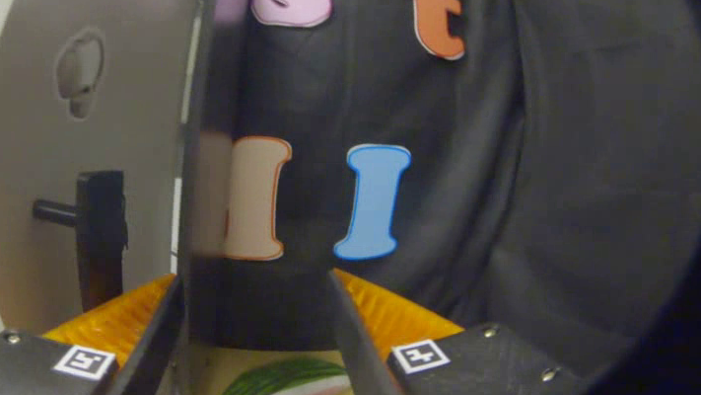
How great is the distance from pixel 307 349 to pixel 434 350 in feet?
2.839

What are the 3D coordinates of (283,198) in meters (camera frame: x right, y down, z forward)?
(-0.148, 0.005, 0.692)

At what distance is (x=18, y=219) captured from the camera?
7.4cm

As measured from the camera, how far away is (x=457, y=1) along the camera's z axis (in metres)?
0.744

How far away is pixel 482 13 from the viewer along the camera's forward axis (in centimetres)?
77.0

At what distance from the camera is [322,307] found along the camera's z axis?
0.797 meters

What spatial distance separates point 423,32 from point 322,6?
11.07 inches

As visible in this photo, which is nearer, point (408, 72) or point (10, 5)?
point (10, 5)

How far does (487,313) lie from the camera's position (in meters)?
0.909

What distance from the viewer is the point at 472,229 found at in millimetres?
888

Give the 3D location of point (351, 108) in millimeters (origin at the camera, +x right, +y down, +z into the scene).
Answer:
(8, -227, 696)

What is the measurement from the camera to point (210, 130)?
34.2cm

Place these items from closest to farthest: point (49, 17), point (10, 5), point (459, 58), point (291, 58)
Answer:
1. point (10, 5)
2. point (49, 17)
3. point (291, 58)
4. point (459, 58)

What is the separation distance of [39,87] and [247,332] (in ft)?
2.716

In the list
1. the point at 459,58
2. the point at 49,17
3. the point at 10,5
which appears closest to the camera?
the point at 10,5

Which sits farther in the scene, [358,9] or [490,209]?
[490,209]

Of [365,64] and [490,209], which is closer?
[365,64]

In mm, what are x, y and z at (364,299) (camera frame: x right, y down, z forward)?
(9, 50, 133)

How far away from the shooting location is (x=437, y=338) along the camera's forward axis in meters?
0.100

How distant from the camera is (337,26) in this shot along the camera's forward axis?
64.1 centimetres

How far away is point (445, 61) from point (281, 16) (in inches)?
17.68

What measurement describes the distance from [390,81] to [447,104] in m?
0.178

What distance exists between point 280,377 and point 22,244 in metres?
0.609
